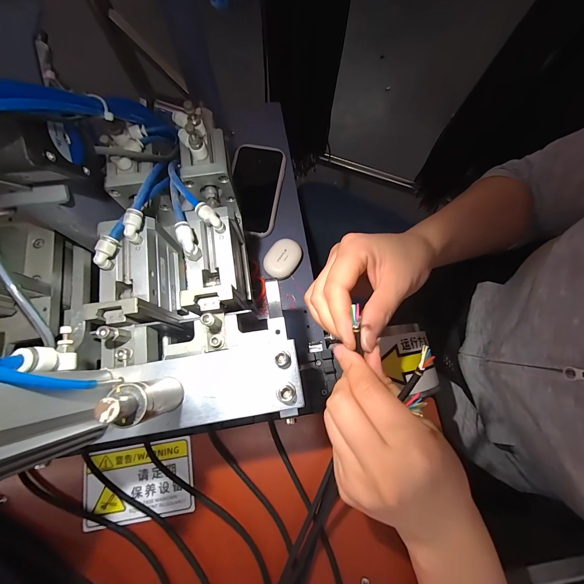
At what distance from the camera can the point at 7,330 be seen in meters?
0.233

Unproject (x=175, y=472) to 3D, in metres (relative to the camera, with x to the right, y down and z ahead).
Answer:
(-0.091, 0.142, 0.217)

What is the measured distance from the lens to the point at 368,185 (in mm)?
880

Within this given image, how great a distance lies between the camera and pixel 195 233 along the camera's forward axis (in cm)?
23.9

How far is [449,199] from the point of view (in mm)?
840

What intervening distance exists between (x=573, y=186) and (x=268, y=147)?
0.376m

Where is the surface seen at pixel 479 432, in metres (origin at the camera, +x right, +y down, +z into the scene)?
(0.207, 0.155, 0.304)

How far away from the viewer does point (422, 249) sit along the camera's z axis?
210mm

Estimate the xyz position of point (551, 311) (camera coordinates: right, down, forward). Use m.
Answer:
(0.186, 0.014, 0.197)

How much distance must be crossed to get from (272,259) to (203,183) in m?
0.140

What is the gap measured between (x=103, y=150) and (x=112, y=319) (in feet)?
0.467

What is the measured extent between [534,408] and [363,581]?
181 mm

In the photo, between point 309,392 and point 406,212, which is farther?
point 406,212

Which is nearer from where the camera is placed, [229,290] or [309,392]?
[229,290]

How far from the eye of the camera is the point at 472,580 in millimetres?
154

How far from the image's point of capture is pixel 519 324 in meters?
0.217

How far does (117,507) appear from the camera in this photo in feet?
0.706

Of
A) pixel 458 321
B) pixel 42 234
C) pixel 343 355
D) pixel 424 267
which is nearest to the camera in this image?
pixel 343 355

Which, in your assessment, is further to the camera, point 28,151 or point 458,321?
point 458,321

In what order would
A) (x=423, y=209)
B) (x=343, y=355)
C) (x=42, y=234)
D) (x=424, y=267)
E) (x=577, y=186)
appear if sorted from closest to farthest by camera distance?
(x=343, y=355), (x=424, y=267), (x=577, y=186), (x=42, y=234), (x=423, y=209)

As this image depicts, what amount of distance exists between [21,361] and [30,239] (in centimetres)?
18.1

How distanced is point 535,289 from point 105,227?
353mm

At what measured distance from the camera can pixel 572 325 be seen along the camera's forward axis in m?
0.187
